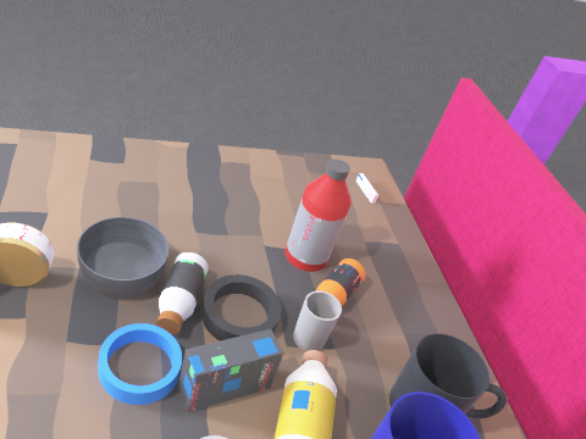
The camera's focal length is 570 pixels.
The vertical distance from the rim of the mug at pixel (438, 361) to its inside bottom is 88 millimetres.
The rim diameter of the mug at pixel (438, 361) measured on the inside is 84 millimetres.
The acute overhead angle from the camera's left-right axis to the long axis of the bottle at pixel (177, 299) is 83 deg.
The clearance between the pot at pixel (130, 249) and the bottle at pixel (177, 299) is 9 millimetres.
